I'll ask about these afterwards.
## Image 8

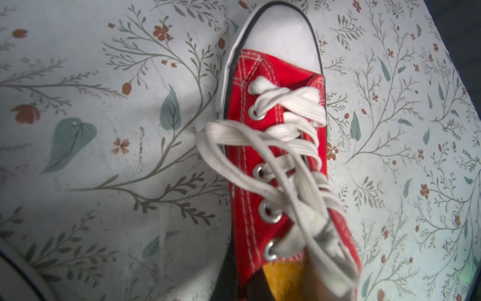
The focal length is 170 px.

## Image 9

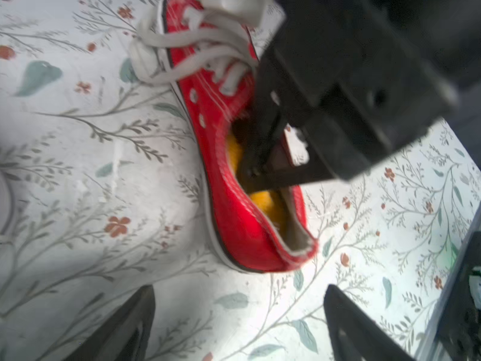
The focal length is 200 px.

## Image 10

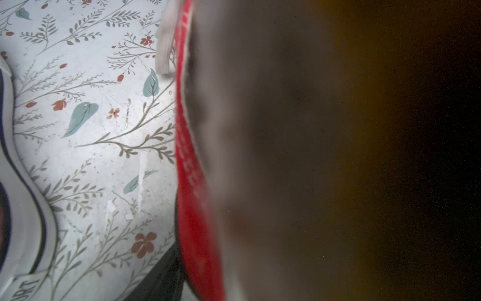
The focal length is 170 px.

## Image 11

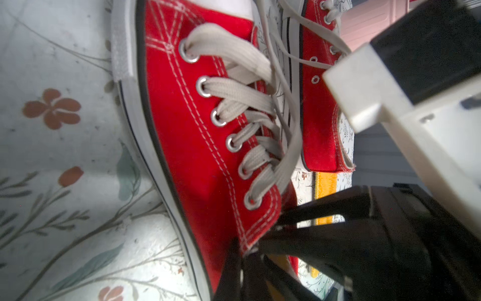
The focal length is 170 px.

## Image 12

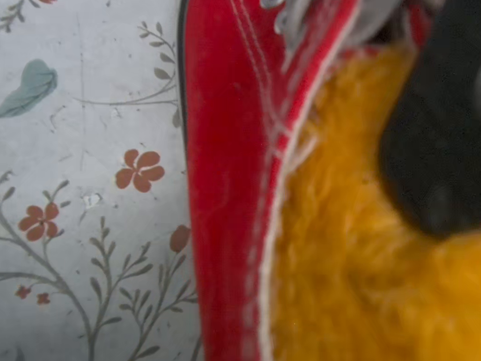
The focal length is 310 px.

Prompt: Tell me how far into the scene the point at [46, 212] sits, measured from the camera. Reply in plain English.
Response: It's roughly 5.1 inches from the lens.

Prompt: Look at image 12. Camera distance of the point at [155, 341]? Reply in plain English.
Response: 4.5 inches, roughly.

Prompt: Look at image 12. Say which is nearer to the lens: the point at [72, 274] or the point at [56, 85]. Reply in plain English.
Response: Closer: the point at [72, 274]

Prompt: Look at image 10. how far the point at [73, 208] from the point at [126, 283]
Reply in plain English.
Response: Best guess: 2.4 inches.

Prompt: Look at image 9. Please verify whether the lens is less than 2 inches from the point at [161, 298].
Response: no

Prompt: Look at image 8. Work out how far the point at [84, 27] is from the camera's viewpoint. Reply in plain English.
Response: Estimated at 4.4 inches.

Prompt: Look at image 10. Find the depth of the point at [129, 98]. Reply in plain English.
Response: The camera is 5.8 inches from the point at [129, 98].

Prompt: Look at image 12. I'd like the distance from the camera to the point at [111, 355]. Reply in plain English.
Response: That's 4.5 inches.

